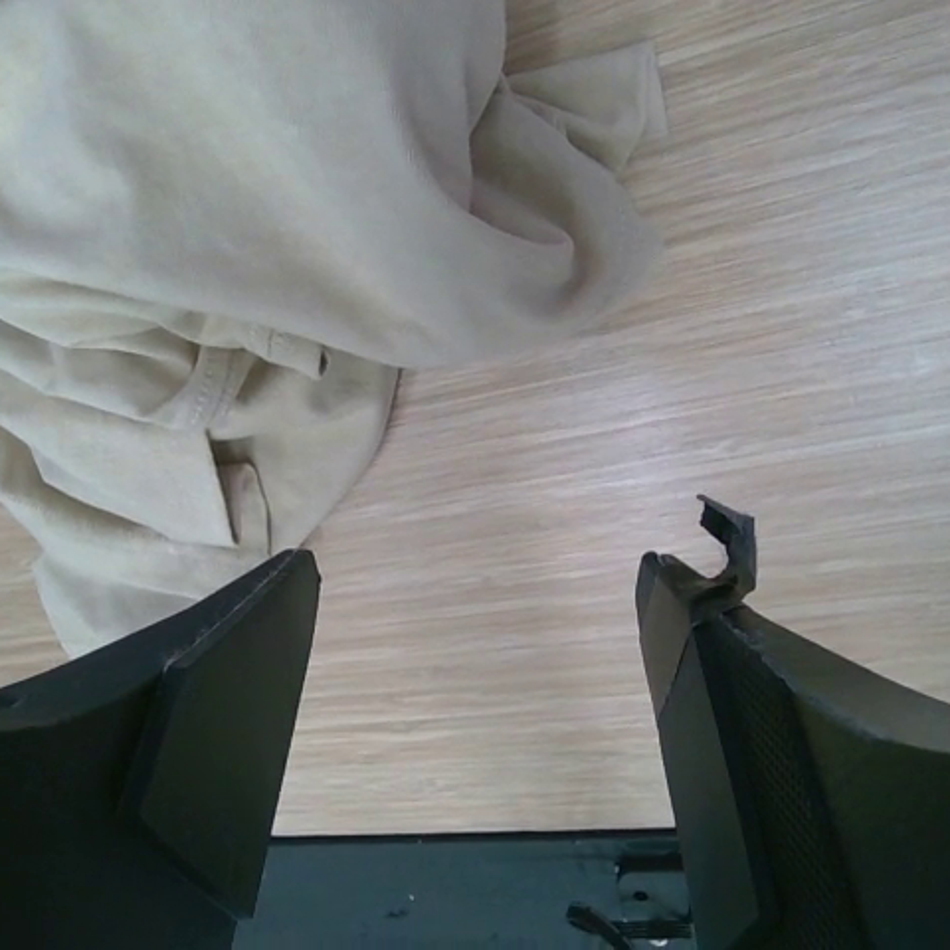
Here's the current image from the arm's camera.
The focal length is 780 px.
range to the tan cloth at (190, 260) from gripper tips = 0.12 m
